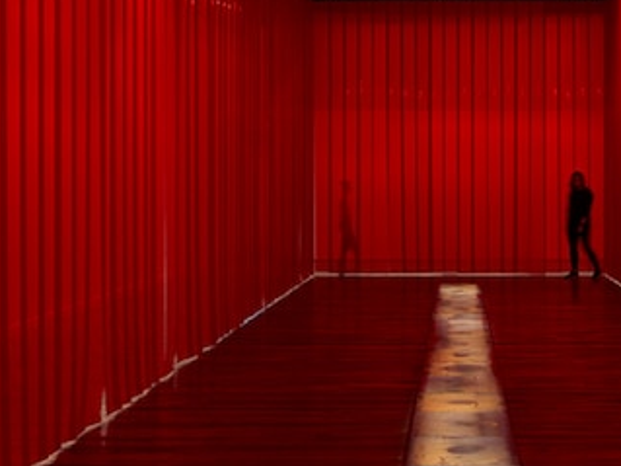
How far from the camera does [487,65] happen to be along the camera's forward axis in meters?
19.2

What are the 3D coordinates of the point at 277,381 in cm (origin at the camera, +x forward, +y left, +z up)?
(892, 21, -94)

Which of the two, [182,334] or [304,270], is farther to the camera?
[304,270]

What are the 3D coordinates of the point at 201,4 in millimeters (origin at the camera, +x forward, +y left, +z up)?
(10752, 789, 1672)

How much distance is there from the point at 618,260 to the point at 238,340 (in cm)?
745

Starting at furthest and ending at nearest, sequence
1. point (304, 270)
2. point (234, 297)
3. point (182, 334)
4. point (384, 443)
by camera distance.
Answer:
point (304, 270) > point (234, 297) > point (182, 334) > point (384, 443)

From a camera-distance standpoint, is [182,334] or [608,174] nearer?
[182,334]

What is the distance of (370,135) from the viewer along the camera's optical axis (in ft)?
63.1

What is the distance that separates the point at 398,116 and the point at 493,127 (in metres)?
1.31

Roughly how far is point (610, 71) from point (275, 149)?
533 cm

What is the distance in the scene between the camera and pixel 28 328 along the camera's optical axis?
628 centimetres

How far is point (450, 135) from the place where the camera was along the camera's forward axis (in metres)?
19.2

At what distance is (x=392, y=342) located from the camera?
36.2 ft

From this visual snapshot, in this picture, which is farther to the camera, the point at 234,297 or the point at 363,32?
the point at 363,32

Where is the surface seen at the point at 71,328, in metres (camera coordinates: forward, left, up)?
(7.01, 1.16, -0.47)

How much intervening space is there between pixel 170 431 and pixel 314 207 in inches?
483

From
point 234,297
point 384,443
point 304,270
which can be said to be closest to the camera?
point 384,443

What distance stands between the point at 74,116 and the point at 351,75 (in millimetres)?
12212

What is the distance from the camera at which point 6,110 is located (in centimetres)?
603

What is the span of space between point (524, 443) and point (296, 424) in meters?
1.30

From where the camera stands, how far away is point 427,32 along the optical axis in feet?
63.1

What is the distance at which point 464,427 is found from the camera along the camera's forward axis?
5.79 meters

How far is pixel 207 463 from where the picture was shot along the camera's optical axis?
244 inches
